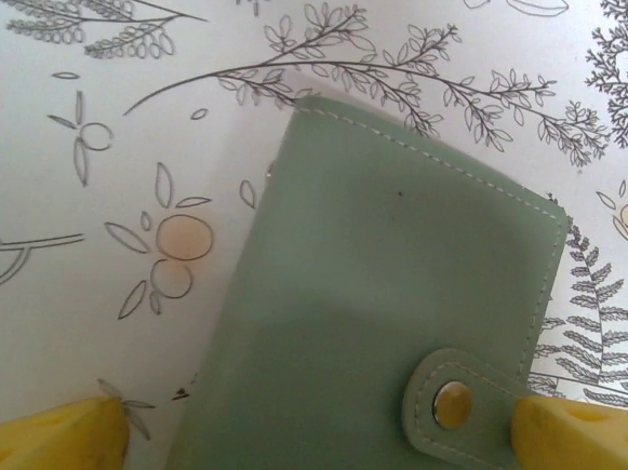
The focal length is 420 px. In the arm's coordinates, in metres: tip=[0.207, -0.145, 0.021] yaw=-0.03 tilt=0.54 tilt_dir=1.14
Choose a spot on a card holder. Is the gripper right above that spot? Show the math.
Card holder: at (378, 324)
Spot straight below the gripper: (335, 414)
Error right in the picture ≈ 0.008 m
Error up in the picture ≈ 0.020 m
Picture right, in the arm's axes = (cos(yaw), sin(yaw)) = (cos(-0.03), sin(-0.03)) = (1.000, -0.030)
Picture up, in the arm's axes = (-sin(yaw), cos(yaw)) = (0.030, 1.000)
Move = error right × picture right + error up × picture up = 0.008 × (1.000, -0.030) + 0.020 × (0.030, 1.000) = (0.009, 0.020) m
Target = tip + move = (0.207, -0.145) + (0.009, 0.020) = (0.216, -0.125) m
Length of the move = √(0.009² + 0.020²) = 0.022 m
Lined up (within 0.02 m)? 0.022 ≥ 0.02, so no
